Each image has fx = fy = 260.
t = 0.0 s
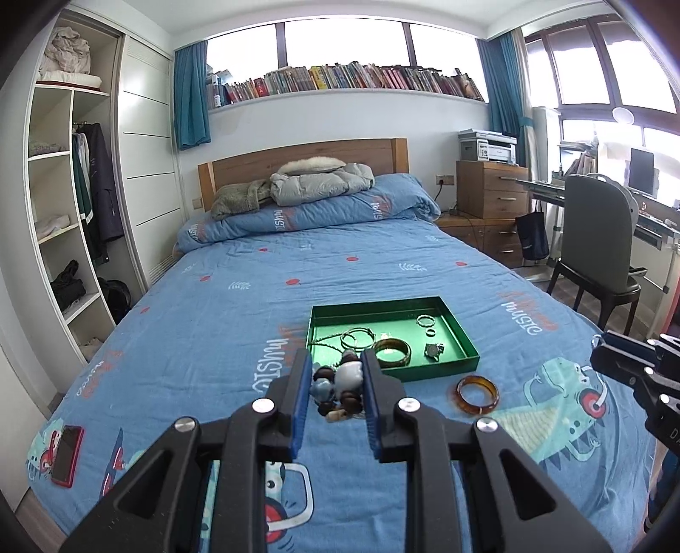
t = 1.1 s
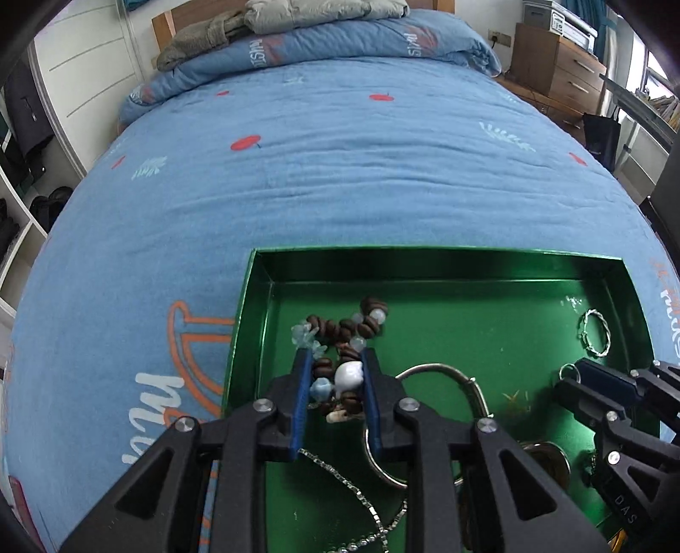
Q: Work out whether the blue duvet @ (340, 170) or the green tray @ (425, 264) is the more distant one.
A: the blue duvet
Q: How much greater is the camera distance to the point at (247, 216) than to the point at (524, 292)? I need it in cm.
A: 5.8 cm
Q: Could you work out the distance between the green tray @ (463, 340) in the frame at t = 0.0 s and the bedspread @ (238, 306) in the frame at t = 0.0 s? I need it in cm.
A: 56.5 cm
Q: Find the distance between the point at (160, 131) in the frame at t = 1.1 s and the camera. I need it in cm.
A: 41.9 cm
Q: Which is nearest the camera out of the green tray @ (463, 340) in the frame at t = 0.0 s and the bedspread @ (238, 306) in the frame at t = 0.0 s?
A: the green tray
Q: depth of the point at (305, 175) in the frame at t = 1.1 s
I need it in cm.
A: 23.4 cm
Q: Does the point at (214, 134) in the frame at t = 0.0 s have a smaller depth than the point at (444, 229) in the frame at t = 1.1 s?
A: no
